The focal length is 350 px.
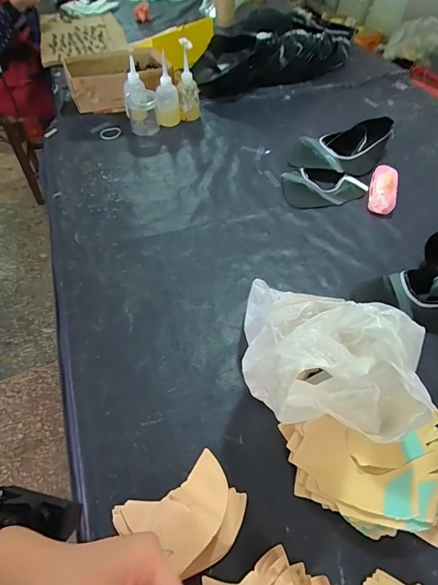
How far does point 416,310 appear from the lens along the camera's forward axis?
597mm

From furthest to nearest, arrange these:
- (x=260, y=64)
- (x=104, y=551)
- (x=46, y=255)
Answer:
1. (x=46, y=255)
2. (x=260, y=64)
3. (x=104, y=551)

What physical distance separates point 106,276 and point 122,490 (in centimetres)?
36.7

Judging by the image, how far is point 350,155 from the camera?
0.863 metres

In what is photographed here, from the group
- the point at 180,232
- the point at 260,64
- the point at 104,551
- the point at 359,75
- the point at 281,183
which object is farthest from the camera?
the point at 359,75

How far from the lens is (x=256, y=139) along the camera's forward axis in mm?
962

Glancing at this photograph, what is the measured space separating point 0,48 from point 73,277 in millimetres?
1289

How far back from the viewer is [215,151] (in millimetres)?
937

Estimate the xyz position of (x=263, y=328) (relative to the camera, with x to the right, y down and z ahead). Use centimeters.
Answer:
(5.9, 4.8, 47.4)

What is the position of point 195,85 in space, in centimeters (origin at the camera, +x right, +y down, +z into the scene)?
(-6.7, -58.6, 99.8)

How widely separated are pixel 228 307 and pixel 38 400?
1.014m

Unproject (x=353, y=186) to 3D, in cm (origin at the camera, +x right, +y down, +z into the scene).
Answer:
(32.3, -25.5, 84.6)

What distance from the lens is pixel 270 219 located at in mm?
776

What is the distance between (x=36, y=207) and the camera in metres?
1.909

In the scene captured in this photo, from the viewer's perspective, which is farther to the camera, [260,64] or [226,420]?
[260,64]

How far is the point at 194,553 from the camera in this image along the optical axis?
0.378 meters

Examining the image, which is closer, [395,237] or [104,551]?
[104,551]

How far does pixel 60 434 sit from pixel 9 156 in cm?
181.7

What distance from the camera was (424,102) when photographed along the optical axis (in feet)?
3.610

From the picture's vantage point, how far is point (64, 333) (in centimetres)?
58.7

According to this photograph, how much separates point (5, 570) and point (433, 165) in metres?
1.110

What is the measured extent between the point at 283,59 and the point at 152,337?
39.63 inches

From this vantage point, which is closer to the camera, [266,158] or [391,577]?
[391,577]
